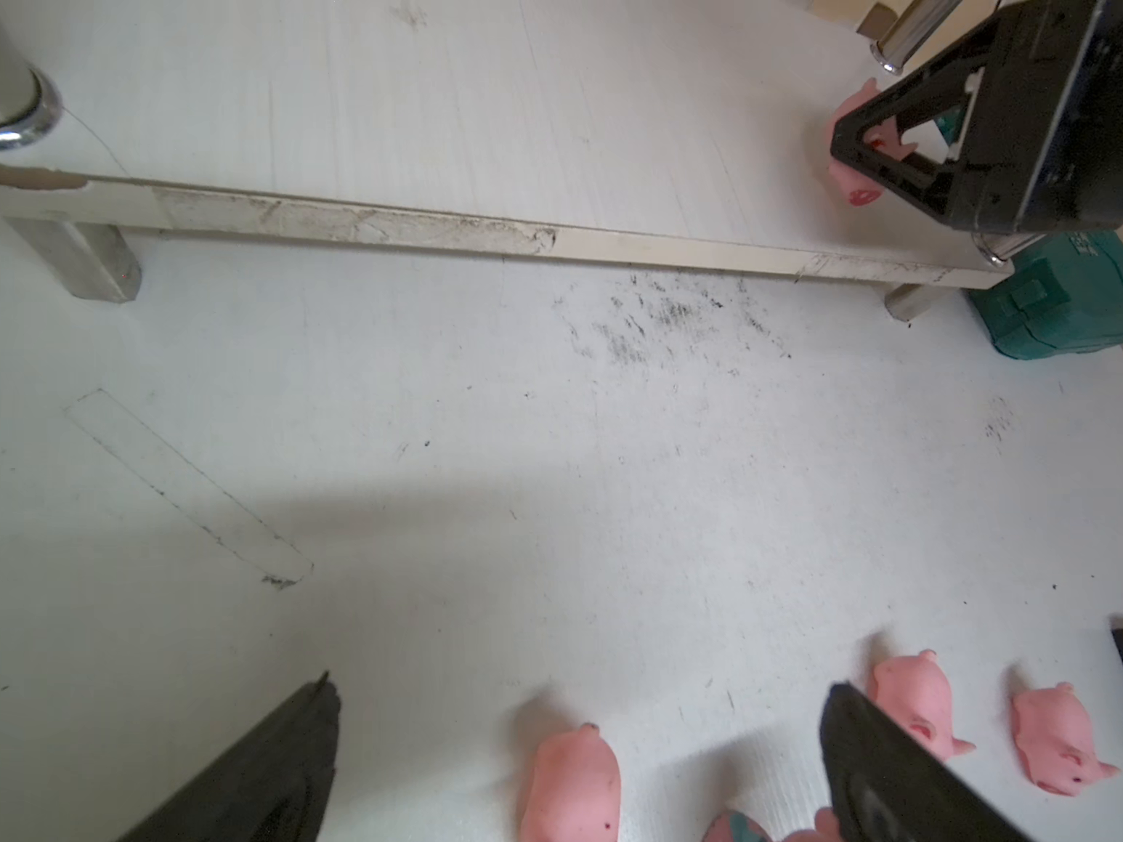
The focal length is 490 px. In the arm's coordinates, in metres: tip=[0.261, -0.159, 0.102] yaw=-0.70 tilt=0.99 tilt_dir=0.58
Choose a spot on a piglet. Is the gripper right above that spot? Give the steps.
Piglet: pixel (569, 827)
Where the gripper would land: (476, 702)
Gap right in the image ~ 0.026 m
Gap up in the image ~ -0.031 m
Image right, in the arm's axes = (cos(yaw), sin(yaw)) = (cos(-0.70), sin(-0.70)) = (0.765, -0.644)
Image up, in the arm's axes = (-sin(yaw), cos(yaw)) = (0.644, 0.765)
Move = gap right * image right + gap up * image up = 0.026 * (0.765, -0.644) + (-0.031) * (0.644, 0.765) = (0.000, -0.040) m
Goal = tip + move = (0.261, -0.159) + (0.000, -0.040) = (0.261, -0.199) m
Length of the move = sqrt(0.000**2 + (-0.040)**2) = 0.040 m
Lined up (within 0.02 m)? 0.040 >= 0.02, so no
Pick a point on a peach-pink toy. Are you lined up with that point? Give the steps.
Peach-pink toy: pixel (1054, 737)
Where the gripper would land: (476, 702)
Gap right in the image ~ 0.287 m
Gap up in the image ~ -0.018 m
Image right, in the arm's axes = (cos(yaw), sin(yaw)) = (cos(-0.70), sin(-0.70)) = (0.765, -0.644)
Image up, in the arm's axes = (-sin(yaw), cos(yaw)) = (0.644, 0.765)
Move = gap right * image right + gap up * image up = 0.287 * (0.765, -0.644) + (-0.018) * (0.644, 0.765) = (0.208, -0.199) m
Goal = tip + move = (0.261, -0.159) + (0.208, -0.199) = (0.469, -0.358) m
Length of the move = sqrt(0.208**2 + (-0.199)**2) = 0.288 m
Lined up (within 0.02 m)? 0.288 >= 0.02, so no
